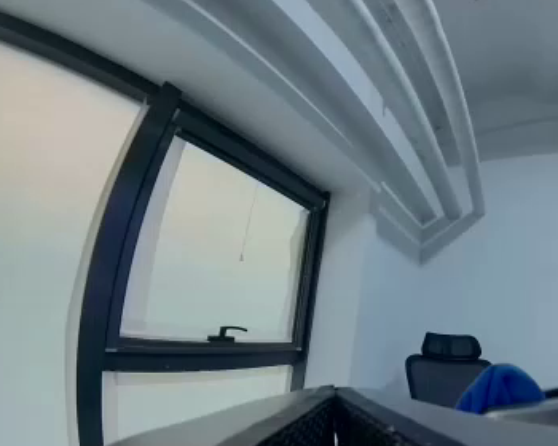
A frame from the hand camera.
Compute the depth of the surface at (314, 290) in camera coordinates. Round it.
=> I'd estimate 118 centimeters.
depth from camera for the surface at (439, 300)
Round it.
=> It's roughly 151 centimeters from the lens.
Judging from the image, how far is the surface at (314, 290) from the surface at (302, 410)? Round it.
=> Somewhere around 115 centimeters.
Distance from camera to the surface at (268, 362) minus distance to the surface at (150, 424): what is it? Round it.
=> Something like 32 centimeters.
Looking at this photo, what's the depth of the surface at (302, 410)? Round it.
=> Its depth is about 7 centimeters.
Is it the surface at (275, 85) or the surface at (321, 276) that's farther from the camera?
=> It's the surface at (321, 276).
